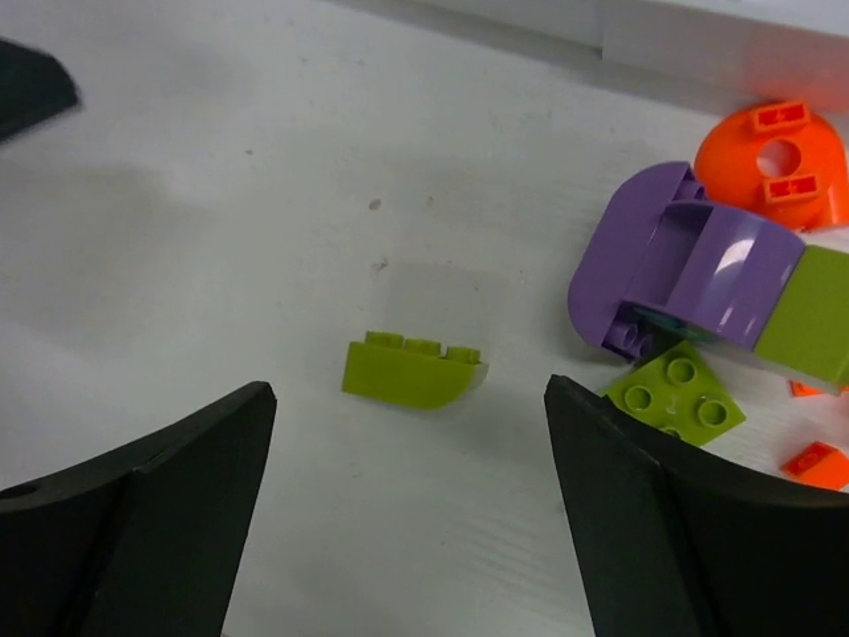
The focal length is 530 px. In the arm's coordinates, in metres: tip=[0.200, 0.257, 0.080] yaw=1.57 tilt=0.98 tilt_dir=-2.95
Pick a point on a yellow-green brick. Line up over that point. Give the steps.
Yellow-green brick: at (805, 332)
Spot straight below the gripper: (440, 385)
Offset right in the image ≈ 0.102 m
Offset up in the image ≈ 0.014 m
Image right, in the arm's axes = (cos(yaw), sin(yaw)) = (cos(1.57), sin(1.57)) = (0.001, 1.000)
Image up, in the arm's axes = (-sin(yaw), cos(yaw)) = (-1.000, 0.001)
Move = offset right × image right + offset up × image up = 0.102 × (0.001, 1.000) + 0.014 × (-1.000, 0.001) = (-0.014, 0.102) m
New position = tip + move = (0.200, 0.257) + (-0.014, 0.102) = (0.186, 0.359) m
Distance to move = √((-0.014)² + 0.102²) = 0.103 m
Lined up already (within 0.02 m)? 0.103 ≥ 0.02, so no
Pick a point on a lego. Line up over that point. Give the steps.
Lego: at (393, 370)
Spot straight below the gripper: (440, 385)
Offset right in the image ≈ -0.018 m
Offset up in the image ≈ 0.005 m
Image right, in the arm's axes = (cos(yaw), sin(yaw)) = (cos(1.57), sin(1.57)) = (0.001, 1.000)
Image up, in the arm's axes = (-sin(yaw), cos(yaw)) = (-1.000, 0.001)
Move = offset right × image right + offset up × image up = -0.018 × (0.001, 1.000) + 0.005 × (-1.000, 0.001) = (-0.005, -0.018) m
New position = tip + move = (0.200, 0.257) + (-0.005, -0.018) = (0.195, 0.239) m
Distance to move = √((-0.005)² + (-0.018)²) = 0.019 m
Lined up already (within 0.02 m)? 0.019 < 0.02, so yes
